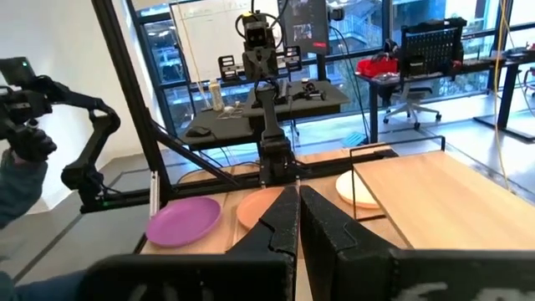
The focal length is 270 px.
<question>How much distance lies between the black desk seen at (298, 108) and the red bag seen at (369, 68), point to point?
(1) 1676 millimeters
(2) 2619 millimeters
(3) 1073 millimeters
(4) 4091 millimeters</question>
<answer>1</answer>
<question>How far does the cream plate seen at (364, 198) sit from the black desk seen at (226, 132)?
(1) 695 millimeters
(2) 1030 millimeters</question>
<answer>1</answer>
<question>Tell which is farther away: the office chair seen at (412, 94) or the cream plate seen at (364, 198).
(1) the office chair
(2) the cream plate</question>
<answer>1</answer>
